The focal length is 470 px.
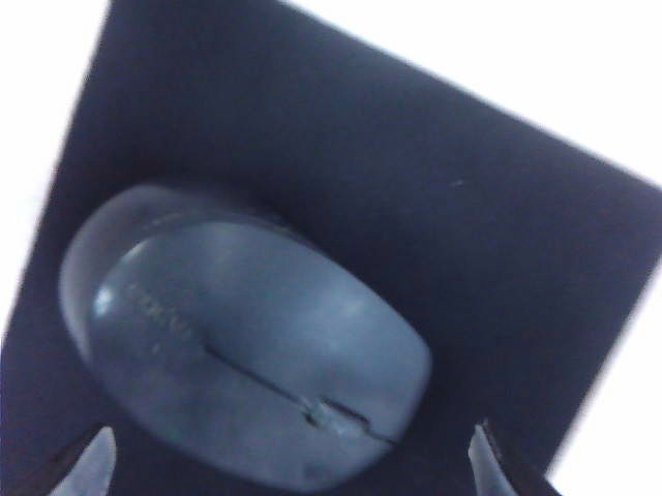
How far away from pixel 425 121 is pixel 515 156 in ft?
0.100

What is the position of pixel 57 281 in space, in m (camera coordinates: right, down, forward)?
(-0.078, 0.010, 0.133)

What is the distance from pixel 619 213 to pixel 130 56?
0.499 ft

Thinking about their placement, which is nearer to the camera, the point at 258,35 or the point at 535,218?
the point at 258,35

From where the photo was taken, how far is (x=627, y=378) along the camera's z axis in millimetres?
168

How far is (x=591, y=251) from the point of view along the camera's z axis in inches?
6.05

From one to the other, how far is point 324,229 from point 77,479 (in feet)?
0.279

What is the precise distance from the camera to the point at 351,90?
0.431 feet

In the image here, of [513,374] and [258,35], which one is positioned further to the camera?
[513,374]

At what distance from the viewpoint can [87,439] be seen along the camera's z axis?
86 millimetres

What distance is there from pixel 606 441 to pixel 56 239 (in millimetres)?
195

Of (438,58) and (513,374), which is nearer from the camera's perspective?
(438,58)

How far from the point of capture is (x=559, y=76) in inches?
5.51

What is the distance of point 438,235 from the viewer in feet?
0.475

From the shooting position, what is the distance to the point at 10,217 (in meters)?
0.128

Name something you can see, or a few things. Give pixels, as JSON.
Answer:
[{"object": "black mouse", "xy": [243, 335]}]

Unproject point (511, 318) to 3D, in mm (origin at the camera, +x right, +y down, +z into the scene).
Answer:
(57, 24, 155)

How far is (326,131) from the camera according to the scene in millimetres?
133
